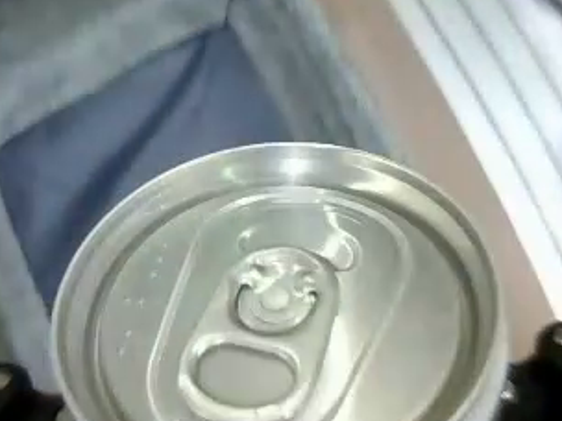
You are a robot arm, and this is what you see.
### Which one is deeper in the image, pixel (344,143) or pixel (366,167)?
pixel (344,143)

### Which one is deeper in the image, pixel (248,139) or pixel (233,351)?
pixel (248,139)

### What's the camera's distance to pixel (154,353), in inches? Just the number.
3.7

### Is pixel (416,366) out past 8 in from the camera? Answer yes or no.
no

